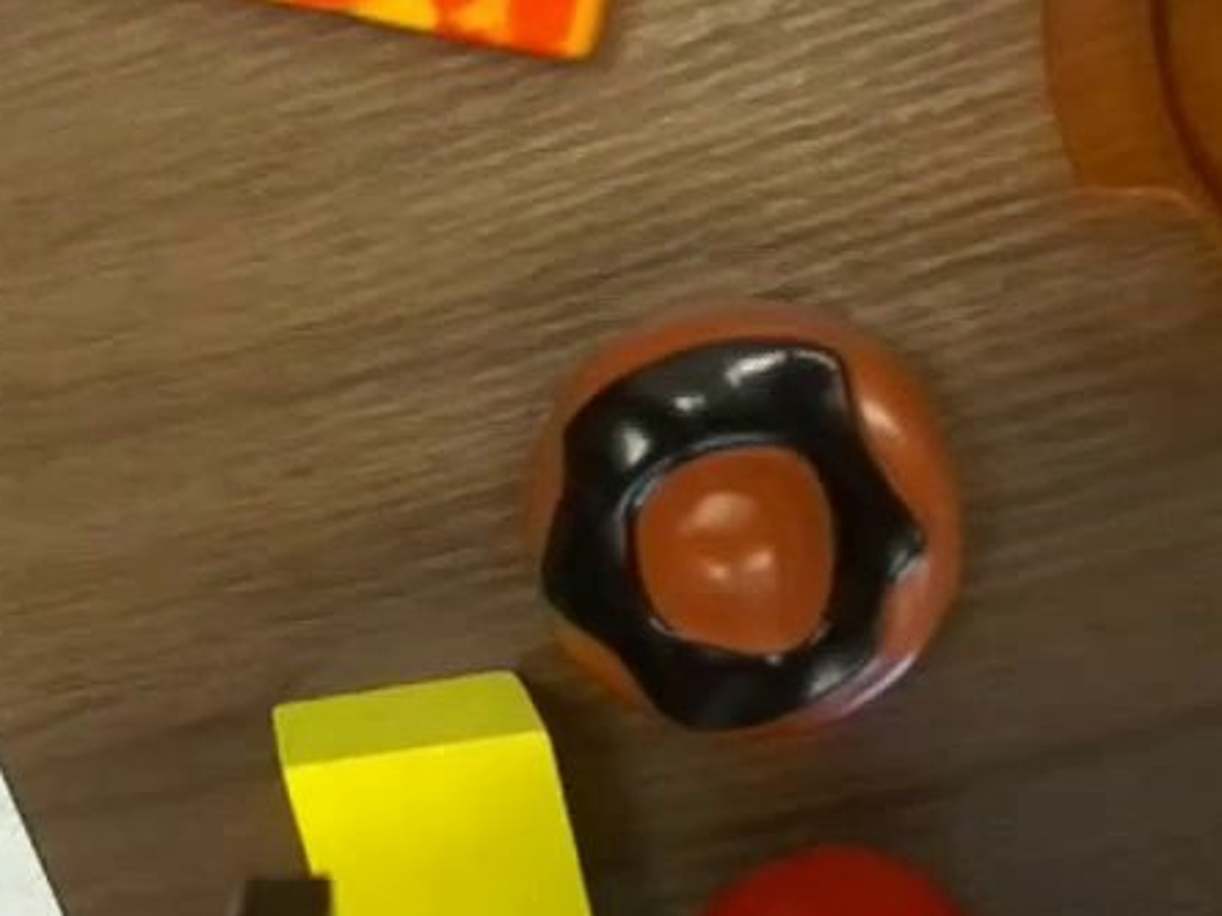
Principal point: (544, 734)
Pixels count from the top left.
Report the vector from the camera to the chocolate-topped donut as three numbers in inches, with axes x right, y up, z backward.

1.1, 1.0, -10.3

